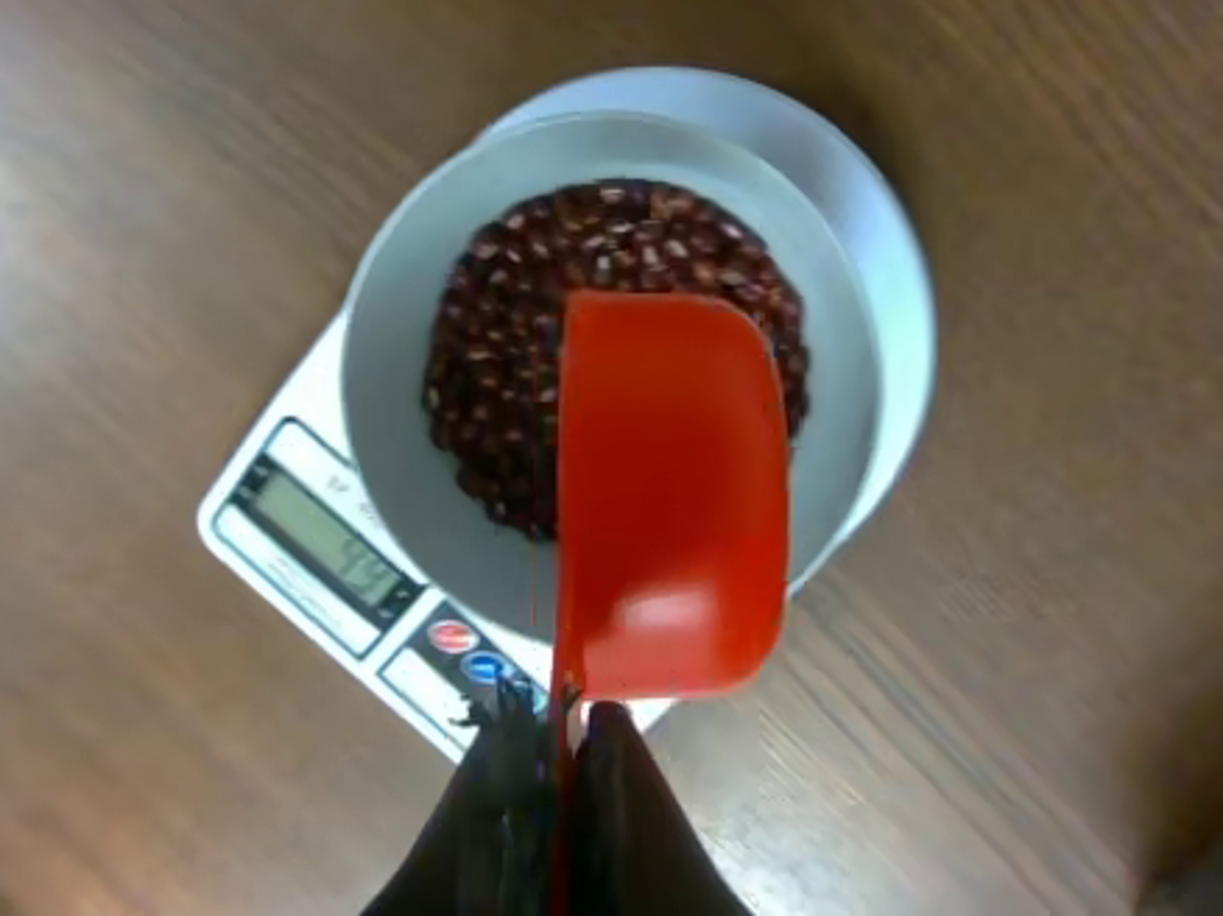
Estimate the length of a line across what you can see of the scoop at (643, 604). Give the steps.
Physical size ≈ 2.6 cm
Edge pixels: (560, 602), (783, 609)
Apparent size = √((783 − 560)² + (609 − 602)²) = 223 px
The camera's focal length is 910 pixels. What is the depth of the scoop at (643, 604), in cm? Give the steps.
Distance = focal length × physical size / apparent size = 910 × 2.6 / 223 = 10.6 cm
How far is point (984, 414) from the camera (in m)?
0.266
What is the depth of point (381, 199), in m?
0.283
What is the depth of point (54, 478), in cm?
32.1
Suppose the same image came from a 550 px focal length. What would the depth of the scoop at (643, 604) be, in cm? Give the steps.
Distance = focal length × physical size / apparent size = 550 × 2.6 / 223 = 6.4 cm
